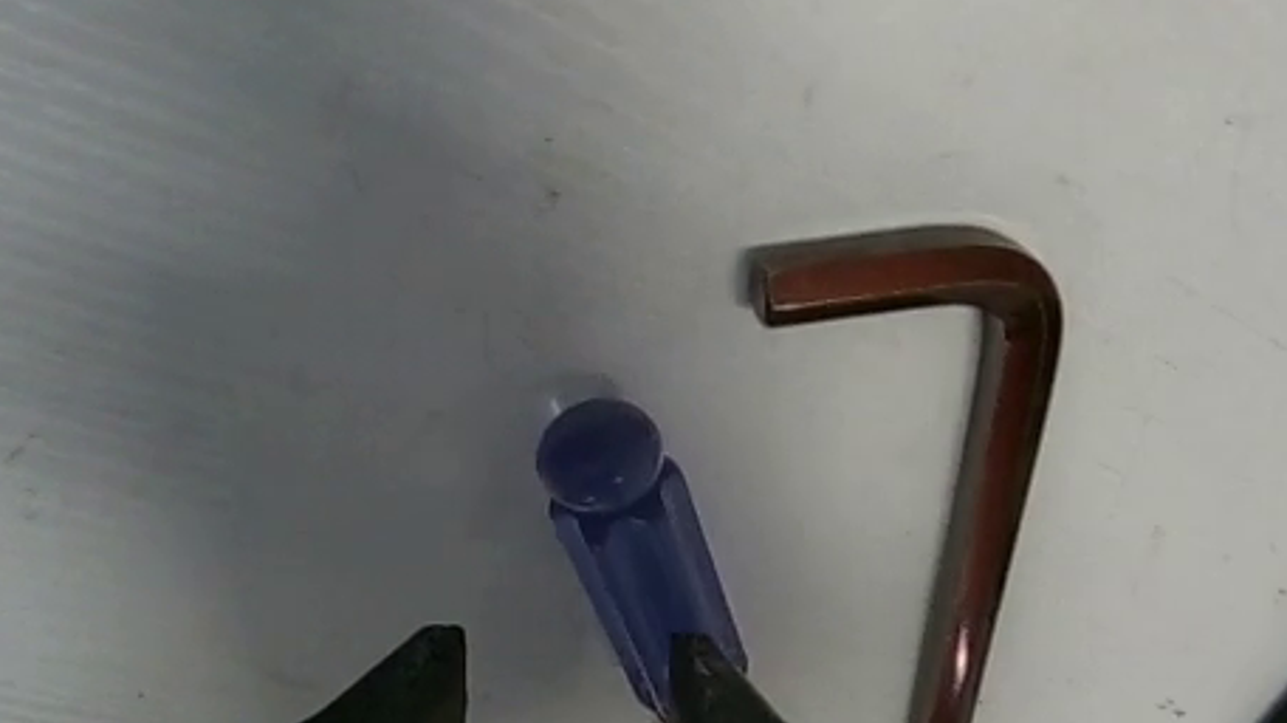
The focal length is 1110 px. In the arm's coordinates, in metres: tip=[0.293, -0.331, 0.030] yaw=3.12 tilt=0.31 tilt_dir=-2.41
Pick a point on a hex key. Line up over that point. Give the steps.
Hex key: at (921, 266)
Spot straight below the gripper: (544, 587)
Gap right in the image ≈ 0.046 m
Gap up in the image ≈ 0.048 m
Image right, in the arm's axes = (cos(yaw), sin(yaw)) = (cos(3.12), sin(3.12)) = (-1.000, 0.022)
Image up, in the arm's axes = (-sin(yaw), cos(yaw)) = (-0.022, -1.000)
Move = gap right × image right + gap up × image up = 0.046 × (-1.000, 0.022) + 0.048 × (-0.022, -1.000) = (-0.047, -0.047) m
Goal = tip + move = (0.293, -0.331) + (-0.047, -0.047) = (0.246, -0.378) m
Length of the move = √((-0.047)² + (-0.047)²) = 0.066 m
Lined up to begin with (within 0.02 m)? 0.066 ≥ 0.02, so no
